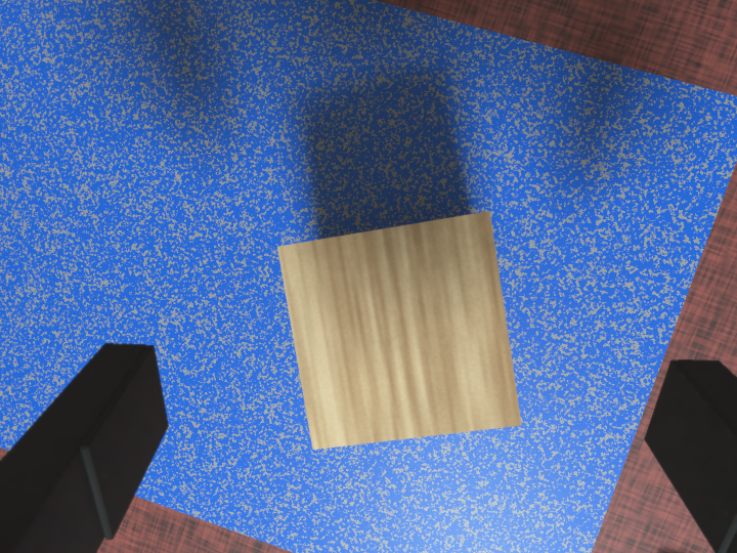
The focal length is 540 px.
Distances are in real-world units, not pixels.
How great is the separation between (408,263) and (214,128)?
4.18 inches

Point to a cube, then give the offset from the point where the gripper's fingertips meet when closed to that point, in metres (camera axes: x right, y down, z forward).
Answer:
[400, 332], offset (0.000, -0.010, 0.028)

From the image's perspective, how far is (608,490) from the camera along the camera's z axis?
199 mm

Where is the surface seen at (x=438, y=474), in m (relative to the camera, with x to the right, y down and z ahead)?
(0.027, 0.076, 0.206)

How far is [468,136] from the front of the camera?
0.194 meters

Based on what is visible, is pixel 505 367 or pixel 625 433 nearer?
pixel 505 367

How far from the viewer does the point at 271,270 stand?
20.6 cm

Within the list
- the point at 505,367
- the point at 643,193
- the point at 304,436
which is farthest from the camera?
the point at 304,436

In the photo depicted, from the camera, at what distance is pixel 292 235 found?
0.669 ft

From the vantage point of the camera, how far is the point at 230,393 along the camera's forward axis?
21.2 centimetres

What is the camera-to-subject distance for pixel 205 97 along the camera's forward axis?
0.667 feet

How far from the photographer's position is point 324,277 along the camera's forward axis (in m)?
0.145

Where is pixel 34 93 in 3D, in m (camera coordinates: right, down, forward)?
(-0.131, -0.072, 0.211)

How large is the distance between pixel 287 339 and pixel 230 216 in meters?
0.052

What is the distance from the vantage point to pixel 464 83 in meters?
0.192

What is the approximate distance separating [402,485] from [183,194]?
0.461 feet

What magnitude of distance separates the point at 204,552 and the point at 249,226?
13.4cm

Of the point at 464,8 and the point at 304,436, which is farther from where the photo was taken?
the point at 304,436
